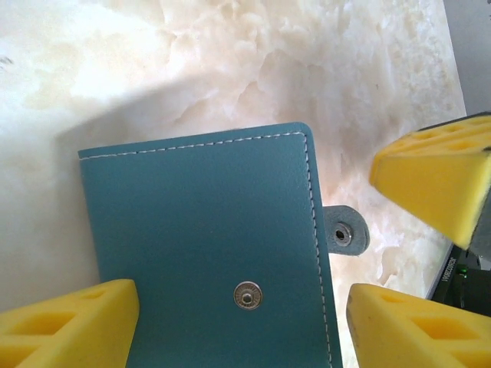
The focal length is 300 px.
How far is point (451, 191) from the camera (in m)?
0.106
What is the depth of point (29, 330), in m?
0.068
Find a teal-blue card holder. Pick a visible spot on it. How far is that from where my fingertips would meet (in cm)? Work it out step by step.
Where the fingertips would meet: at (243, 296), depth ≈ 9.4 cm
Teal-blue card holder: at (196, 216), depth ≈ 9.3 cm
Forward = object depth - fingertip depth = 9.3 - 9.4 = -0.1 cm
Right of the fingertips ≈ -1.4 cm
Down from the fingertips ≈ -2.5 cm
Straight-line distance = sqrt(forward^2 + right^2 + down^2) = sqrt((-0.1)^2 + (-1.4)^2 + (-2.5)^2) = 2.9 cm
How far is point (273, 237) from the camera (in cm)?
9.1
